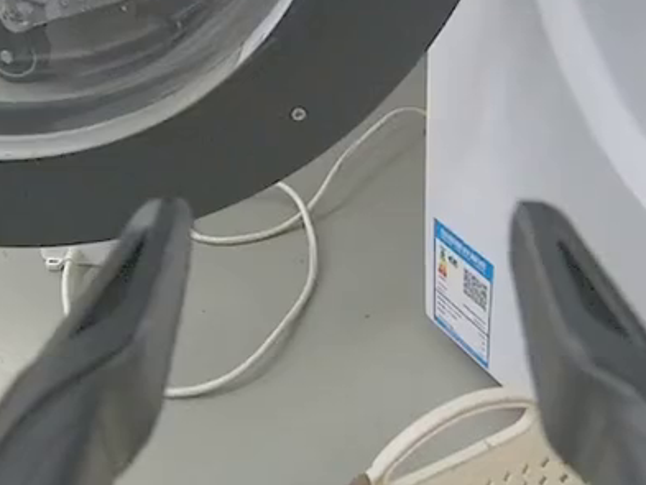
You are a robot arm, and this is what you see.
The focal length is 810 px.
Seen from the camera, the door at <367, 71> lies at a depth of 16.3 in.
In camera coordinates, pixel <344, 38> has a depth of 15.8 in.
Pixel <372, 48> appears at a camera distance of 16.0 in.
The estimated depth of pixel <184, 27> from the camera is 12.1 in.
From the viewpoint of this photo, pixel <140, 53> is 12.2 in away.
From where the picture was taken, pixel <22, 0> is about 11.7 in away.
